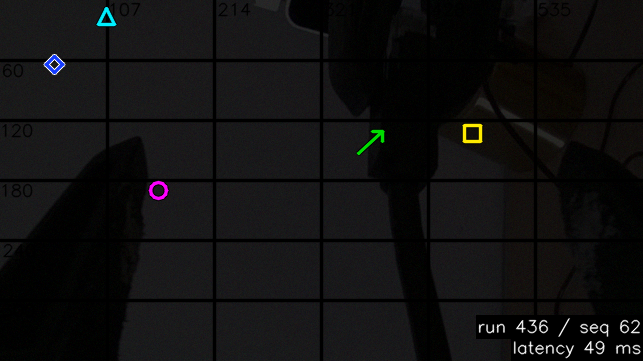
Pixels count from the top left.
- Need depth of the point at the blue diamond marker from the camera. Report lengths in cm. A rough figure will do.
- From the lens, the point at the blue diamond marker is about 53 cm away.
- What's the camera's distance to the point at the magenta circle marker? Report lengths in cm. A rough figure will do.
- From where the picture was taken, the point at the magenta circle marker is about 51 cm away.
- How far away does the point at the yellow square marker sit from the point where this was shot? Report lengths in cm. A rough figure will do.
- From the look of it, the point at the yellow square marker is 62 cm from the camera.
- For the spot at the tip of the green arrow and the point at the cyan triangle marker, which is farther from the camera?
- Of the two, the spot at the tip of the green arrow and the point at the cyan triangle marker, the farther is the point at the cyan triangle marker.
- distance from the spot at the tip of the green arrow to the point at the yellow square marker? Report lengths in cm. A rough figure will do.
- Straight-line distance, the spot at the tip of the green arrow to the point at the yellow square marker: 52 cm.
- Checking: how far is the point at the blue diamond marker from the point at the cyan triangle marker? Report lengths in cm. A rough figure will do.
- The 3D distance between the point at the blue diamond marker and the point at the cyan triangle marker comes to 8 cm.
